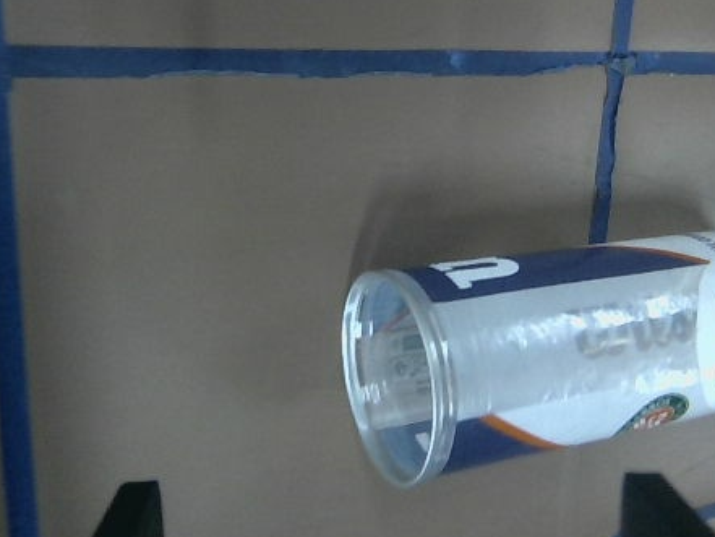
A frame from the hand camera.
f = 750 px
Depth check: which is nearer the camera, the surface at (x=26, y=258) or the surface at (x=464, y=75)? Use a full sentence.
From the camera's viewpoint, the closer of the surface at (x=26, y=258) and the surface at (x=464, y=75) is the surface at (x=26, y=258).
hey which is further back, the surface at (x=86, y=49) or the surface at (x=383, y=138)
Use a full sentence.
Comparing the surface at (x=86, y=49) with the surface at (x=383, y=138), the object at greater depth is the surface at (x=383, y=138).
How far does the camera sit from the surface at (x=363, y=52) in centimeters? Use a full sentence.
Measured from the camera, the surface at (x=363, y=52) is 28.4 cm away.
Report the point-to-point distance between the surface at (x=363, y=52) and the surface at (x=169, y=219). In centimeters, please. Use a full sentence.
Between the surface at (x=363, y=52) and the surface at (x=169, y=219), the distance is 9.7 cm.
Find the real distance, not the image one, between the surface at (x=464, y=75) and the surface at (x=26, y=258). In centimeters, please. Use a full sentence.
The vector from the surface at (x=464, y=75) to the surface at (x=26, y=258) has a length of 18.1 cm.
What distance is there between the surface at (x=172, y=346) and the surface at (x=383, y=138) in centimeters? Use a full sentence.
The surface at (x=172, y=346) and the surface at (x=383, y=138) sit about 11.5 cm from each other.
